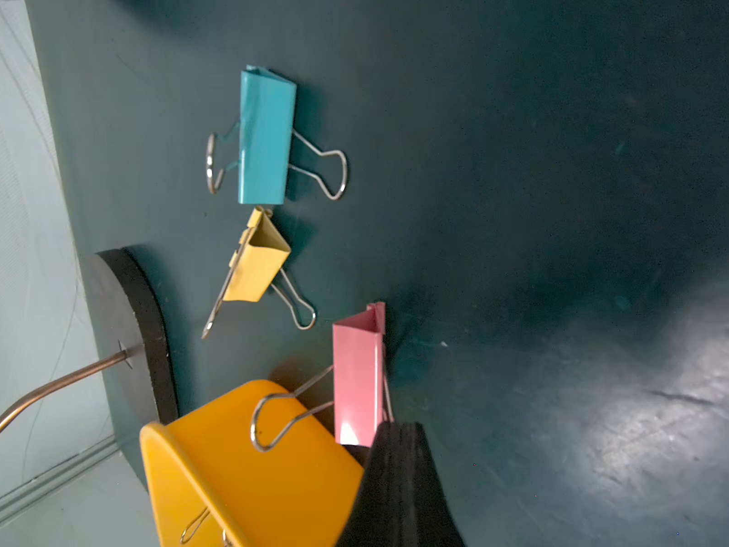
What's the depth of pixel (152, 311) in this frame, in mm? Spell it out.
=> three hundred eighteen millimetres
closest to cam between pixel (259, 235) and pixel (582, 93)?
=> pixel (582, 93)
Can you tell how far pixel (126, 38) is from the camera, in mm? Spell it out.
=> two hundred sixteen millimetres
